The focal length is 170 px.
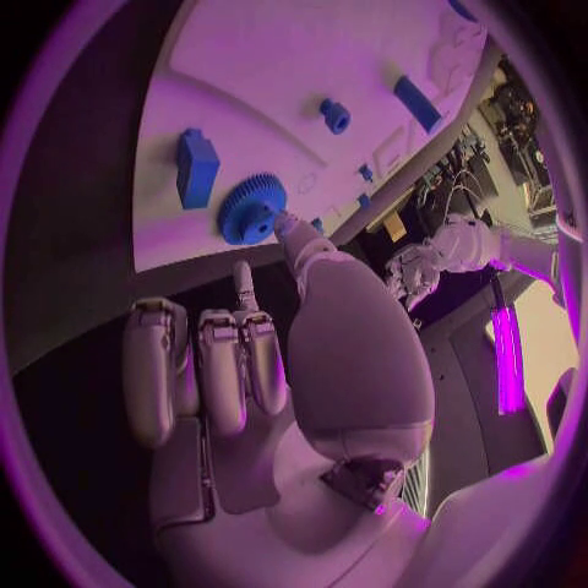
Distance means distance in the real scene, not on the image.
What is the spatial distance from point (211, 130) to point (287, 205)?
116 mm

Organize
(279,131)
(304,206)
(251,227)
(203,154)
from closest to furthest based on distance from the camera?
(203,154)
(279,131)
(251,227)
(304,206)

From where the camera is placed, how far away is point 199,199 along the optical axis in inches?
2.54

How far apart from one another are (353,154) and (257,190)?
121mm

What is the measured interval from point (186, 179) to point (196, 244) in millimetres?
84

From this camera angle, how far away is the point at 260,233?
13.7 centimetres

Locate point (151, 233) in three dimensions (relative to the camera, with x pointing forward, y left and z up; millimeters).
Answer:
(85, 93, 33)

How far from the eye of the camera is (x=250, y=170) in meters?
0.101

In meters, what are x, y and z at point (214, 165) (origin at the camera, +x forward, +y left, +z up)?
(0.057, 0.031, 0.043)

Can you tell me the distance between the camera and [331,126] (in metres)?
0.072

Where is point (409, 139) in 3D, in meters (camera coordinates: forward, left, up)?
(0.164, -0.178, 0.184)

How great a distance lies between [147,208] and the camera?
0.227 feet

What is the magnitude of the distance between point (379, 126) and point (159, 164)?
19.2 cm

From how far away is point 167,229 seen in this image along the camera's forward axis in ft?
0.305

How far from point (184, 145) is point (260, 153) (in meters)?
0.053

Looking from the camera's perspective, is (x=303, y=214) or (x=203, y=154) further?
(x=303, y=214)

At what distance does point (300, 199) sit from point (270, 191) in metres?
0.072

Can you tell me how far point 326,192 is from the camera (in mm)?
198

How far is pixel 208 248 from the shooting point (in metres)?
0.147

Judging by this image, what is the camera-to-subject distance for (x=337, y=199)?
0.238 metres

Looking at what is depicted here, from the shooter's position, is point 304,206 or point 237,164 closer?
point 237,164

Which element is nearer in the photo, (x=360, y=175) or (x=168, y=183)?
(x=168, y=183)

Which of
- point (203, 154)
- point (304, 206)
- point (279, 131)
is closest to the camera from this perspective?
point (203, 154)
